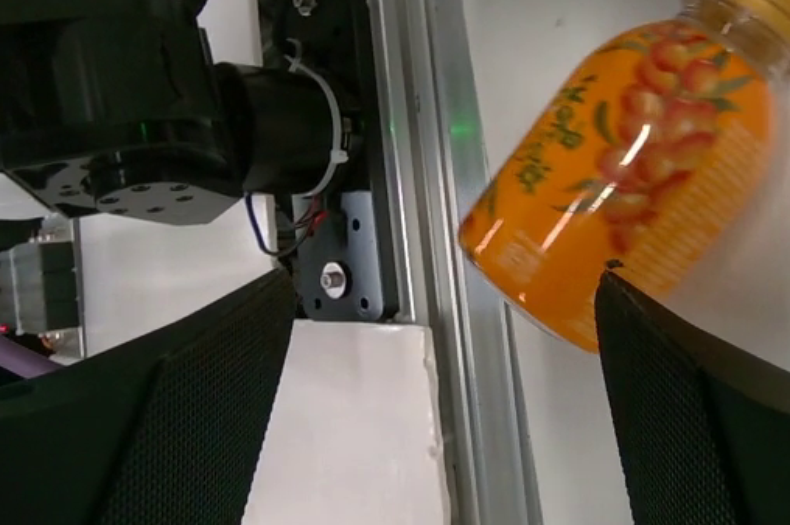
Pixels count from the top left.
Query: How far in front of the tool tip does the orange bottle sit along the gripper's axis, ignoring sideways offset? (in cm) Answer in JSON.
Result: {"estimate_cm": 3.2}
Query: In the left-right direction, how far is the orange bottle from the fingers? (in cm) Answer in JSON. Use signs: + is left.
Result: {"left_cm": -5.2}
